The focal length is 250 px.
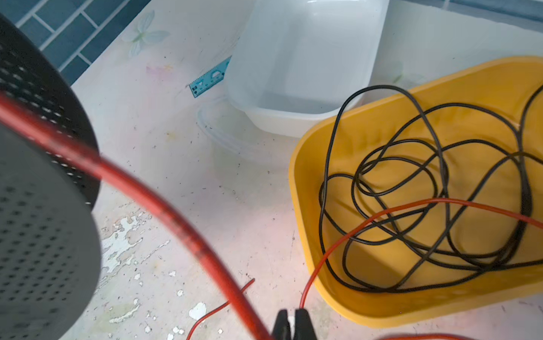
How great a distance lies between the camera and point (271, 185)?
0.304m

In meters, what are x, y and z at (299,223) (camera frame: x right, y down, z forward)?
(0.024, 0.042, 0.208)

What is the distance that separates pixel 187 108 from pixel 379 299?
0.346 meters

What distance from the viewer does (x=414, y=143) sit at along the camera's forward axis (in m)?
0.259

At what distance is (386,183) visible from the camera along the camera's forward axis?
0.845 feet

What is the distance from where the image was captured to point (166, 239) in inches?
12.65

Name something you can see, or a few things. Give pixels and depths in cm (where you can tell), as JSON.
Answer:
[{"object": "yellow tray", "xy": [313, 253], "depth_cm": 20.1}, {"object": "cable", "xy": [156, 206]}]

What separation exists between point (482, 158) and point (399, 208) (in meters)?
0.116

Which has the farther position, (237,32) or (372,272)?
(237,32)

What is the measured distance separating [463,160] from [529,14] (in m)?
0.221

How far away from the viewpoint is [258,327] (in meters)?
0.063

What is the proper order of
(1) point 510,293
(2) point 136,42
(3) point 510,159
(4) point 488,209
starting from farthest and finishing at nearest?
(2) point 136,42 > (3) point 510,159 > (4) point 488,209 > (1) point 510,293

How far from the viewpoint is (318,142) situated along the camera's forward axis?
0.245 meters

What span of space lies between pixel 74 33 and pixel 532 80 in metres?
0.720

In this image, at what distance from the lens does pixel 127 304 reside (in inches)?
11.98

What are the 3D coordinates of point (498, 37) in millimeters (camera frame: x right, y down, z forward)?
(268, -146, 284)

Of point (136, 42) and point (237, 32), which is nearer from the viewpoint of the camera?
point (237, 32)

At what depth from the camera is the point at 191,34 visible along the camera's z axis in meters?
0.470
